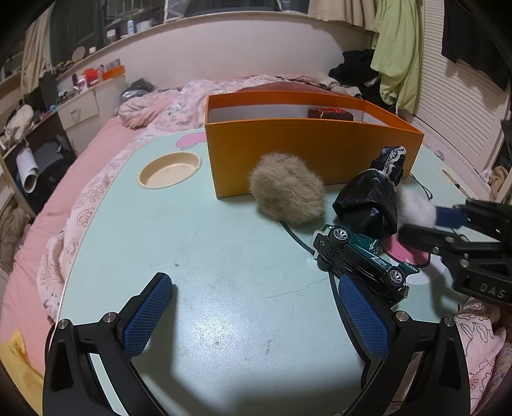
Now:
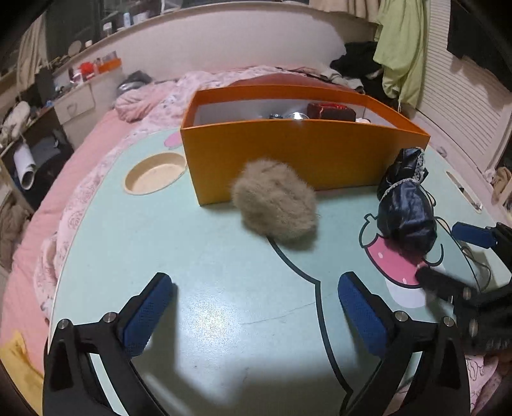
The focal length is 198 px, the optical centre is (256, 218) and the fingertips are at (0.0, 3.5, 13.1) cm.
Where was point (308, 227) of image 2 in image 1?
[317, 212]
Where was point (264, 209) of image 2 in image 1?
[280, 193]
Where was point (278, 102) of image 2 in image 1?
[284, 107]
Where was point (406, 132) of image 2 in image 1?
[398, 130]
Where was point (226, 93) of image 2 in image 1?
[236, 98]
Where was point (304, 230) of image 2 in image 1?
[314, 214]
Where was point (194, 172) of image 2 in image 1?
[214, 163]
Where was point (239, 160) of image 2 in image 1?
[255, 153]
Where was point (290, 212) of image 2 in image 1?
[302, 196]
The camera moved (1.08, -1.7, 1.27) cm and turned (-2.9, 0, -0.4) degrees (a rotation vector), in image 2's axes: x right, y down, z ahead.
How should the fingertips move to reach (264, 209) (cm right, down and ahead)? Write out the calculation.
Same point in image 1: (280, 193)
Lens distortion: small
Corrected for the turn = (280, 193) rotated by (2.9, 0, 0.4) degrees = (280, 183)
Disparity in y = 183 - 209 = -26 px
Pixels from centre = 183 - 218 = -35 px
Depth = (focal length × move down - pixels from centre × move ahead) / disparity = (198 × (-1.7) - (-35) × 1.27) / (-26) = (-336.6 - (-44.45)) / (-26) = -292.15 / (-26) = 11.2 cm
Right of the camera = (x - centre x) × depth / focal length = (264 - 256) × 11.2 / 198 = 0.5 cm
Down from the camera = (y - centre y) × depth / focal length = (209 - 218) × 11.2 / 198 = -0.5 cm
Offset = (right, down, depth) - fingertips = (0.5, -0.5, 11.2) - (0.0, 3.5, 13.1) = (0.5, -4.0, -1.9) cm
Between the fingers? no
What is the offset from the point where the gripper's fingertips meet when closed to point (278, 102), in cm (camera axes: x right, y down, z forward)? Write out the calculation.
Same point in image 1: (284, 107)
Lens distortion: too large to triangulate
Depth by eye ≈ 21.0 cm
Right of the camera ≈ 2.7 cm
Down from the camera ≈ -14.1 cm
Offset = (right, down, depth) - fingertips = (2.7, -14.1, 21.0) - (0.0, 3.5, 13.1) = (2.7, -17.6, 7.9) cm
Between the fingers? no
